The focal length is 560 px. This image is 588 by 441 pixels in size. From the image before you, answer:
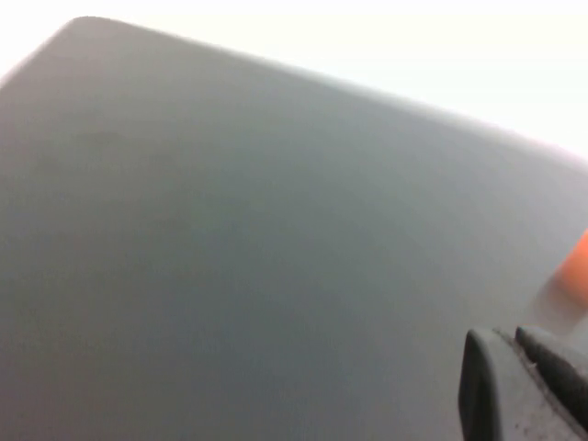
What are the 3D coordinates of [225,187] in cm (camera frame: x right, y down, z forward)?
(-4.5, -2.4, 35.8)

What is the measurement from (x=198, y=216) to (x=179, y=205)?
1.3 cm

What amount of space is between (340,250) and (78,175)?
15.7cm

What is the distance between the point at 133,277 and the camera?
0.258 metres

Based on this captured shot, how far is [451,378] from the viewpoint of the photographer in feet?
0.933

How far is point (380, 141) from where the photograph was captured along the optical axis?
53.2cm

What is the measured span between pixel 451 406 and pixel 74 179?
229 mm

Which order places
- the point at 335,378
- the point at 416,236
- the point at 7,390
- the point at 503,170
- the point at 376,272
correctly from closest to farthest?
the point at 7,390, the point at 335,378, the point at 376,272, the point at 416,236, the point at 503,170

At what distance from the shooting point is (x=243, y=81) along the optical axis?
0.548 meters

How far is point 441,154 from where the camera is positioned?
0.561 metres

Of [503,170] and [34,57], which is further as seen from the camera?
[503,170]

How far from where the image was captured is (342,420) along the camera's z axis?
0.233 meters

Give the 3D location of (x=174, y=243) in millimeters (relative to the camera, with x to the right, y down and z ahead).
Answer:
(-63, 9, 290)

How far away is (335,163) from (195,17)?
0.252 metres

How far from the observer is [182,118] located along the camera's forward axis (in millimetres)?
426

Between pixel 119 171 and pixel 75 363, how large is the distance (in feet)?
0.484

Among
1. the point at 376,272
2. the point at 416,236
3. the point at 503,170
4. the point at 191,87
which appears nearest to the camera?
the point at 376,272

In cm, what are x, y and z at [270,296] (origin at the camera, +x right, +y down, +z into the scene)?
(-1.3, 3.6, 28.2)

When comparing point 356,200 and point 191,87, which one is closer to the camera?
point 356,200

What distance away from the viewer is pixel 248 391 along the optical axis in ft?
0.740

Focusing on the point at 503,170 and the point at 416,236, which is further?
the point at 503,170

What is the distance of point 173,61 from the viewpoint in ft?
1.736

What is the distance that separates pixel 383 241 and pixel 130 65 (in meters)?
0.274
